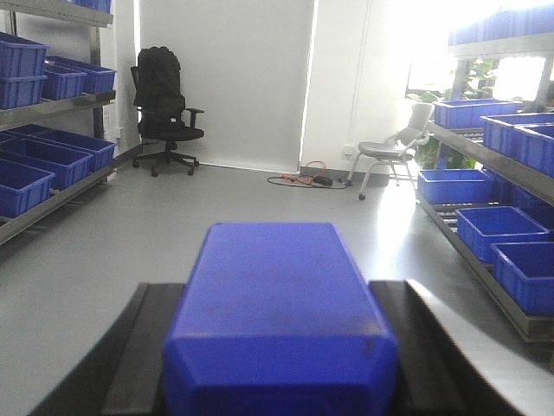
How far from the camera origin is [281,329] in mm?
79

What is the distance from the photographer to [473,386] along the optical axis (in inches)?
2.85

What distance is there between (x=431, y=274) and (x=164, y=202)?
1.812m

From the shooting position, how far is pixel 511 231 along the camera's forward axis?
2199mm

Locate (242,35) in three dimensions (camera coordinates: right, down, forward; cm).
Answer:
(-27.1, -132.5, 361.0)

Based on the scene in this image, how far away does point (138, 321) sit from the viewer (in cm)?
9.2

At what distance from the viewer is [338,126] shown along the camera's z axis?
12.483ft

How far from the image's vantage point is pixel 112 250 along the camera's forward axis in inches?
89.62

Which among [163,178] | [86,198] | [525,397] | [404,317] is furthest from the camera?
[163,178]

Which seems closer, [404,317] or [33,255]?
[404,317]

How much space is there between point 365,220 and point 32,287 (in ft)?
6.917

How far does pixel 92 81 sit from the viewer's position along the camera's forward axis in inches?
106.13

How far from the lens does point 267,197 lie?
3.354 metres

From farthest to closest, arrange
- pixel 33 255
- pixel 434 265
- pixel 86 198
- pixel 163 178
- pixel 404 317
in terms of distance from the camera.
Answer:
1. pixel 163 178
2. pixel 86 198
3. pixel 434 265
4. pixel 33 255
5. pixel 404 317

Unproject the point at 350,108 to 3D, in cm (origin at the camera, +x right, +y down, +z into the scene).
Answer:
(65.6, -74.6, 375.7)

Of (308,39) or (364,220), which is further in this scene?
(308,39)

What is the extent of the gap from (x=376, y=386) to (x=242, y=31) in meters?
3.806

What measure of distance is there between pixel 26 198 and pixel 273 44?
7.553 feet

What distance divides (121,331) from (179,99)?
12.347ft

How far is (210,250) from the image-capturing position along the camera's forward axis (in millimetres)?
110

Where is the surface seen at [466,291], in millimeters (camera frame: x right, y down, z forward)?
(985, 505, 2224)

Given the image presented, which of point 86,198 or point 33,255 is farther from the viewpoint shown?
point 86,198

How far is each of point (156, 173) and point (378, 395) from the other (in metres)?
3.662
